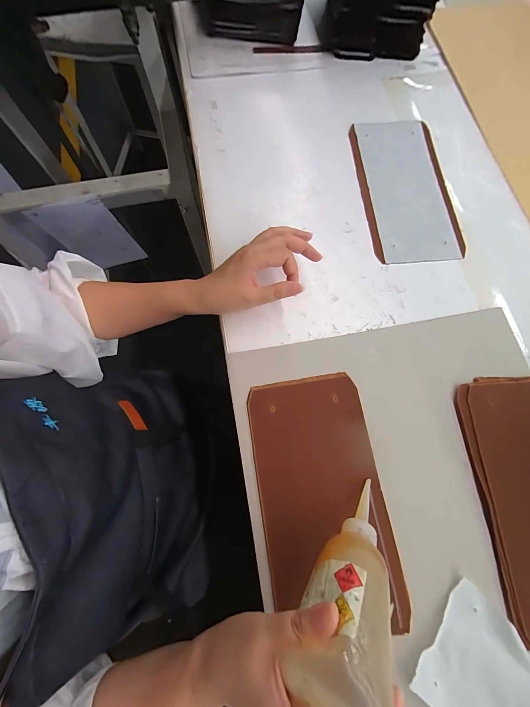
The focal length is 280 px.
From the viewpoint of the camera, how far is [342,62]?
0.486m

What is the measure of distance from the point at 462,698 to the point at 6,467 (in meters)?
0.433

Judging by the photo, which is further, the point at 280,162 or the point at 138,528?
the point at 280,162

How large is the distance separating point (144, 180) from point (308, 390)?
511 mm

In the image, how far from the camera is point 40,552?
18.3 centimetres

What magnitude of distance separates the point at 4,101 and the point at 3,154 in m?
0.118

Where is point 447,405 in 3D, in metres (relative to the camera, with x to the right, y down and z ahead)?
(0.212, 0.060, 0.327)

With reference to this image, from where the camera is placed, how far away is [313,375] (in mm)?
340

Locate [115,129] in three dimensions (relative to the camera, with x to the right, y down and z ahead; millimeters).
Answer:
(-602, -900, 1133)

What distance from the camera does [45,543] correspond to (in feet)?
0.617

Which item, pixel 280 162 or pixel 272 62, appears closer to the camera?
pixel 280 162

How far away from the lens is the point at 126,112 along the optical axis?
1.074 meters

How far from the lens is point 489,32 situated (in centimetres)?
54.4

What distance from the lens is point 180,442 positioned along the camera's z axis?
1.453 ft

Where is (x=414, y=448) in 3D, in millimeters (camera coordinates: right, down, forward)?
(169, 106, 317)

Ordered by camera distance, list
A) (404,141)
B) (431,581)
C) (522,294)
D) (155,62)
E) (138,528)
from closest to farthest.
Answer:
1. (431,581)
2. (138,528)
3. (522,294)
4. (404,141)
5. (155,62)

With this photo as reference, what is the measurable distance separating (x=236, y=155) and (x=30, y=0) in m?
0.320

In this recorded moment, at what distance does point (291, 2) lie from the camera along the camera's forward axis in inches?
17.08

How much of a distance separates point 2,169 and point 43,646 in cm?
89.6

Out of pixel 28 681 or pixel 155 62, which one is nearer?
pixel 28 681

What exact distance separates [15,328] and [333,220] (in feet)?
1.285

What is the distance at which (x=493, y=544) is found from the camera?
297mm

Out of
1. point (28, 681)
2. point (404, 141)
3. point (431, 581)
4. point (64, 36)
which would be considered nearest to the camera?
point (28, 681)
